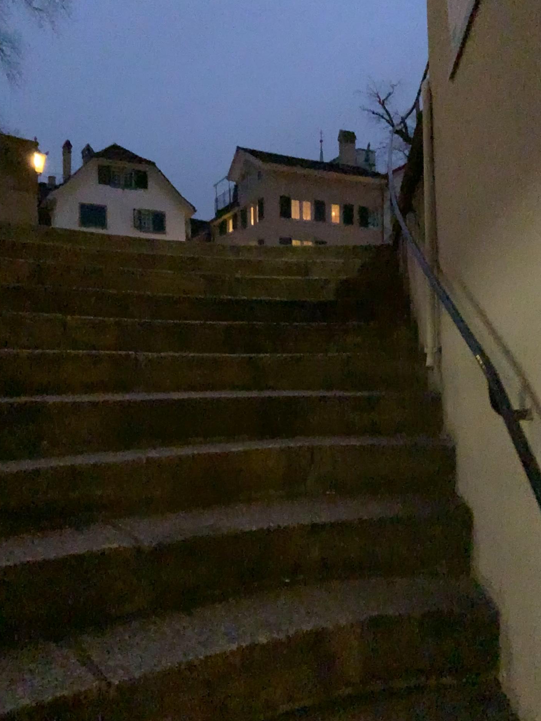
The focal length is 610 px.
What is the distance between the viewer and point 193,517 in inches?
69.1

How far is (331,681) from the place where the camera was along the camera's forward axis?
146 cm

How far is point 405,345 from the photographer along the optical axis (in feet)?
9.93

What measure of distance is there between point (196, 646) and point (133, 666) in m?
0.14

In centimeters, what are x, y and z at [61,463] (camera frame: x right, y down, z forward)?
(-63, 31, 184)

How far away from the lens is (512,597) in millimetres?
1402

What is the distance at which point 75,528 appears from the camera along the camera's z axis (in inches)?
63.9

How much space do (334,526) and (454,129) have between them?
1320mm

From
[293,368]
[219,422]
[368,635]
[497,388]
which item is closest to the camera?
[497,388]

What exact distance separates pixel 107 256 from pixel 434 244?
6.67 ft

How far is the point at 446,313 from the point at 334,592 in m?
1.12

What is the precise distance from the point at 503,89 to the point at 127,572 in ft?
4.85

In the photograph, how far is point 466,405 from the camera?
1.96 m

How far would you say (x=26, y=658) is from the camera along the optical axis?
125 cm

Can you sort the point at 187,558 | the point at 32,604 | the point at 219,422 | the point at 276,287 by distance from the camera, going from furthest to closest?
the point at 276,287, the point at 219,422, the point at 187,558, the point at 32,604

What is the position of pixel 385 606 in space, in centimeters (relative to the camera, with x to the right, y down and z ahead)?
(29, 62, 155)

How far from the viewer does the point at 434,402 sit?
8.25 feet

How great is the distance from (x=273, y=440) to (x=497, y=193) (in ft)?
3.79

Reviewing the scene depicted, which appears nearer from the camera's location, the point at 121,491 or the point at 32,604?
the point at 32,604

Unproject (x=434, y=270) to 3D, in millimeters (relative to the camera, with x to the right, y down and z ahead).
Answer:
(633, -347, 2351)

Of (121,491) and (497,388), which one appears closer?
(497,388)

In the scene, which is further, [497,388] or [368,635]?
[368,635]

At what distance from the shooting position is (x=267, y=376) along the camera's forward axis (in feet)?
8.78
